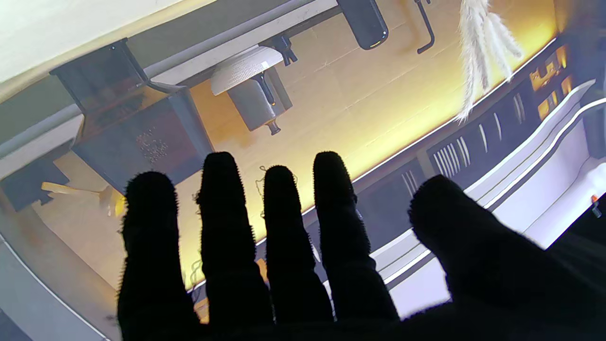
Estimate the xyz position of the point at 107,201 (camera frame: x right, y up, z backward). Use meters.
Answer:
(-0.332, -0.054, -0.447)

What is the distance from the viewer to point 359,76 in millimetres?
564

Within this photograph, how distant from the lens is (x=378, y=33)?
568 millimetres

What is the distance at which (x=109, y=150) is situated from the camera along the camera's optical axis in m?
0.436

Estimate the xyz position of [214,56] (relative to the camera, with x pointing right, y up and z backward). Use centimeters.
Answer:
(-15.3, 20.7, -47.0)

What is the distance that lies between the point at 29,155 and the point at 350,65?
597 millimetres

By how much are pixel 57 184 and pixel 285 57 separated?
455 millimetres

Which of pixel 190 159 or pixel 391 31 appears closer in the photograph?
pixel 190 159

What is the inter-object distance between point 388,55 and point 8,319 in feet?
2.896

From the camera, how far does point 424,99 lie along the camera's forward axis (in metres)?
0.629

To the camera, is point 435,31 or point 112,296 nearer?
point 112,296

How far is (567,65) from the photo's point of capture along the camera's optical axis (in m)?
0.860

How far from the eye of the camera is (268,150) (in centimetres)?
53.2

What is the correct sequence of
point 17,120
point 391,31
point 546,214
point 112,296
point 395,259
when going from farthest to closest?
point 546,214 → point 395,259 → point 391,31 → point 112,296 → point 17,120

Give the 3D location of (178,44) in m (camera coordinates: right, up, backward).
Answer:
(-0.211, 0.221, -0.452)

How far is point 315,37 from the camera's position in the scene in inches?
20.65

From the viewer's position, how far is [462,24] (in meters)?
0.649

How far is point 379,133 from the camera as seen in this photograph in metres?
0.605

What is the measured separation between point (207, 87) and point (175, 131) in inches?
3.93

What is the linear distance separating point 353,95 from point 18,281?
70.2 centimetres

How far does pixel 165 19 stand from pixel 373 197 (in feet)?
1.819

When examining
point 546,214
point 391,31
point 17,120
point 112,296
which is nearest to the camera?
point 17,120

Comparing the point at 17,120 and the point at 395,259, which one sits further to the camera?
the point at 395,259
